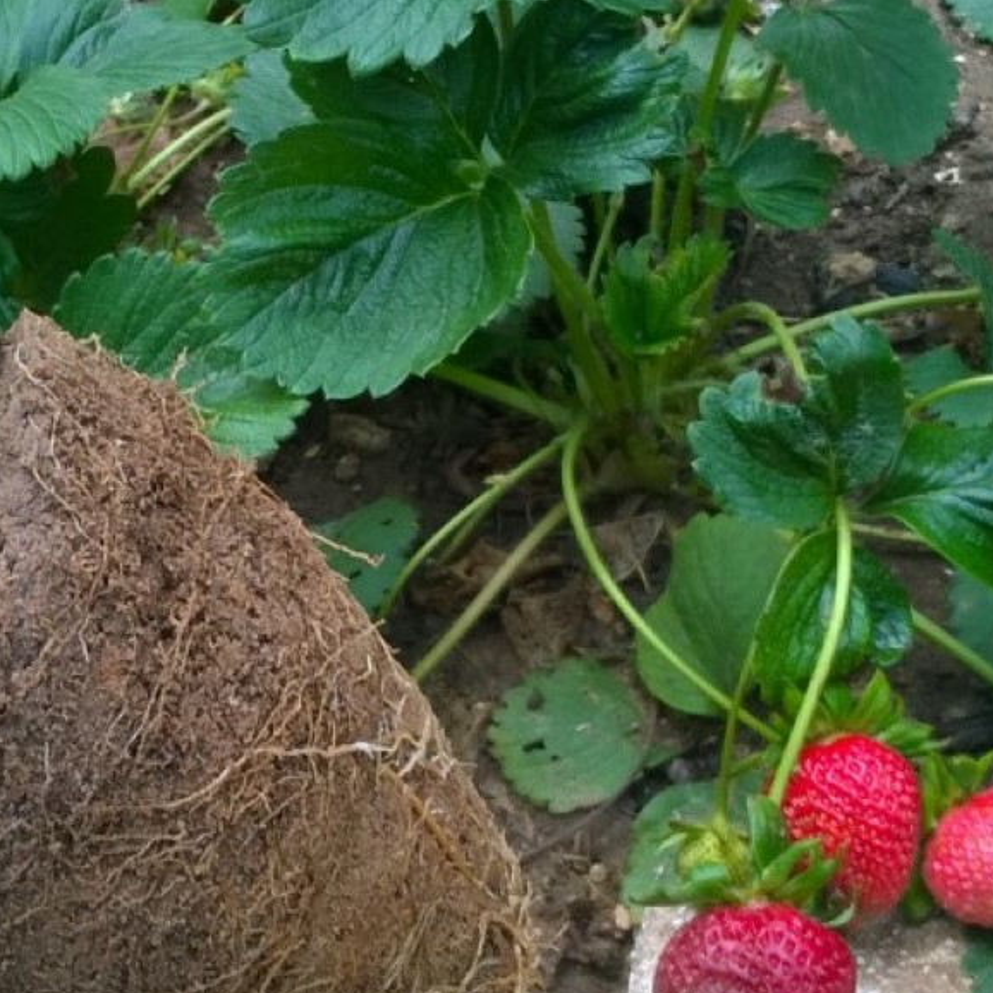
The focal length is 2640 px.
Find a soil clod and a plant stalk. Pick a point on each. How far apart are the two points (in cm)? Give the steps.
Soil clod: at (136, 796), depth: about 31.9 cm
Plant stalk: at (820, 655), depth: about 42.6 cm
Difference across the image: about 10.7 cm
Depth difference = 42.6 - 31.9 = 10.7 cm
Total distance = sqrt(difference across the image^2 + depth difference^2) = sqrt(10.7^2 + 10.7^2) = 15.1 cm
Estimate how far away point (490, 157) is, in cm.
45.3
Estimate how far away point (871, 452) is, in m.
0.42
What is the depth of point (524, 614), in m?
0.51
